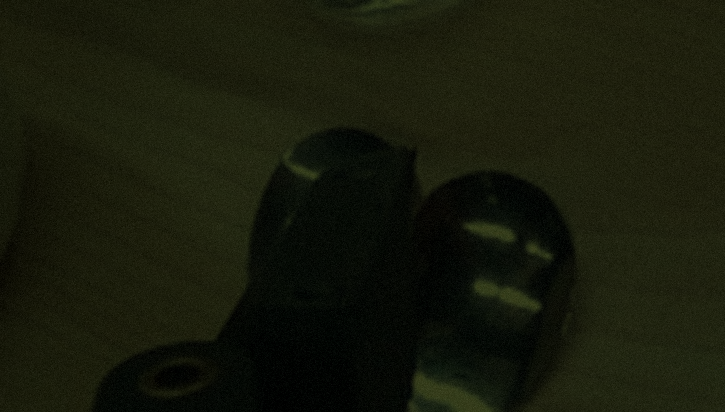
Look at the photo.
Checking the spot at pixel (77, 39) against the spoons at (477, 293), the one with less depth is the spoons at (477, 293).
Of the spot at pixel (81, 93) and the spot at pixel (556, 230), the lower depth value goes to the spot at pixel (556, 230).
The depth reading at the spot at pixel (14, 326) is 215 mm.
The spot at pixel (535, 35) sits 210 mm from the camera.
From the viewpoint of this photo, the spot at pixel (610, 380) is 172 mm away.
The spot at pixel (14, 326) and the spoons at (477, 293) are 108 mm apart.
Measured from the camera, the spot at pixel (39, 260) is 221 mm away.
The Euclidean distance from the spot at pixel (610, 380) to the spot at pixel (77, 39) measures 162 mm.
